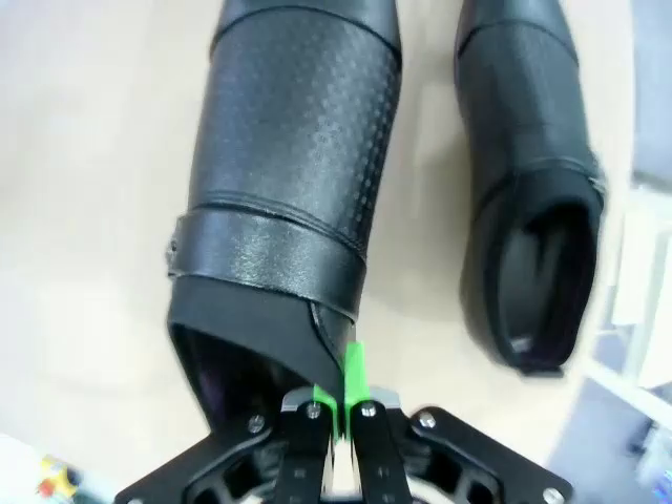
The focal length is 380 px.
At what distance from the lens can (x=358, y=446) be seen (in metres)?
0.09

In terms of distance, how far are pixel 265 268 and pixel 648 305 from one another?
75.5 centimetres

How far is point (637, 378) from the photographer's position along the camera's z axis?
0.56 m

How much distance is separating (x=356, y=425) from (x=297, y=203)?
0.06 meters

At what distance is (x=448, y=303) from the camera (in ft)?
0.90

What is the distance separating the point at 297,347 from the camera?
0.10 meters

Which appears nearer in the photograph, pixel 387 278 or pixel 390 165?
pixel 390 165

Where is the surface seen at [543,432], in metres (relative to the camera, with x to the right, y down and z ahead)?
(0.203, 0.172, 0.310)

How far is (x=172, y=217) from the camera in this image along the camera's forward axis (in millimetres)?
265

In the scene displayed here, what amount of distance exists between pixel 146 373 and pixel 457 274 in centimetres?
28.7

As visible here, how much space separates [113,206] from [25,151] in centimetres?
11.9

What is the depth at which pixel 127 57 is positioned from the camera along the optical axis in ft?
0.74

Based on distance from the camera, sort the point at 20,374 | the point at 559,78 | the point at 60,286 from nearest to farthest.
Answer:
the point at 559,78 → the point at 60,286 → the point at 20,374

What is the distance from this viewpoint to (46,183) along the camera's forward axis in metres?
0.26

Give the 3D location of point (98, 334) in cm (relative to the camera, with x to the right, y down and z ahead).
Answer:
(-22.6, 7.3, 30.7)

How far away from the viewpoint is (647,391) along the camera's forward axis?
53.7 centimetres

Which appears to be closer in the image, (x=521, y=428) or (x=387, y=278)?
(x=387, y=278)

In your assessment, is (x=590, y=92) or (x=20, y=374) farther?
(x=20, y=374)

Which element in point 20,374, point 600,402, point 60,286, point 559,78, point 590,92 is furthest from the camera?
point 600,402

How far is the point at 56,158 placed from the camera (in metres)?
0.25

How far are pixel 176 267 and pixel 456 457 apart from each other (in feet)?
0.32

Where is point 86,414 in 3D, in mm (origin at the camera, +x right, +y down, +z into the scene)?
(-290, 182, 348)

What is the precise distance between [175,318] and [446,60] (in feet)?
0.72
